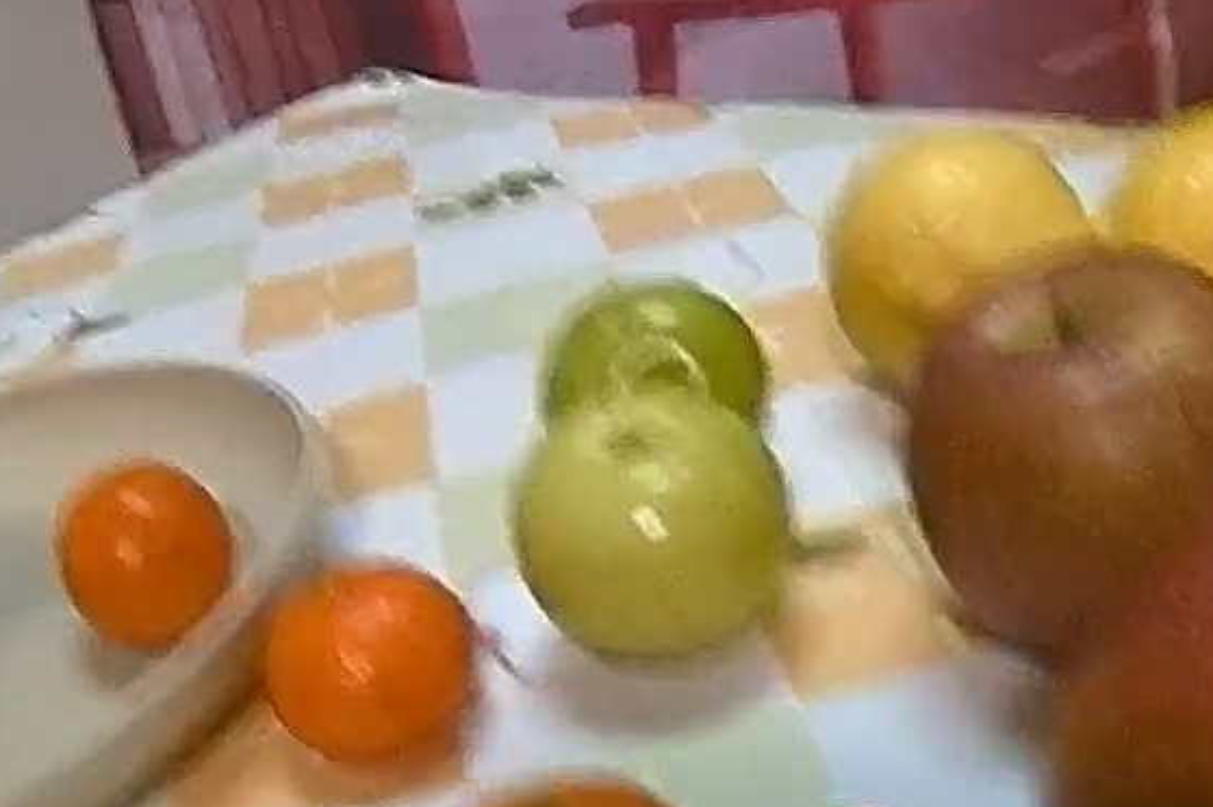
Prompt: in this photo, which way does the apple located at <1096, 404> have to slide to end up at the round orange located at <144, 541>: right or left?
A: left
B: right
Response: A

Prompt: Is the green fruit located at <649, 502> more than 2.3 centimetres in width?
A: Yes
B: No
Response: A

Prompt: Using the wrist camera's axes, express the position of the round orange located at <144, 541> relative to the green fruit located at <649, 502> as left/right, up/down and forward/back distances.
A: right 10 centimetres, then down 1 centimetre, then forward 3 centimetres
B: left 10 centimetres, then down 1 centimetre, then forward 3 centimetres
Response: B

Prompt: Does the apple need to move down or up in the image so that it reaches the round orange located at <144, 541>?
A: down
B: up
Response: A

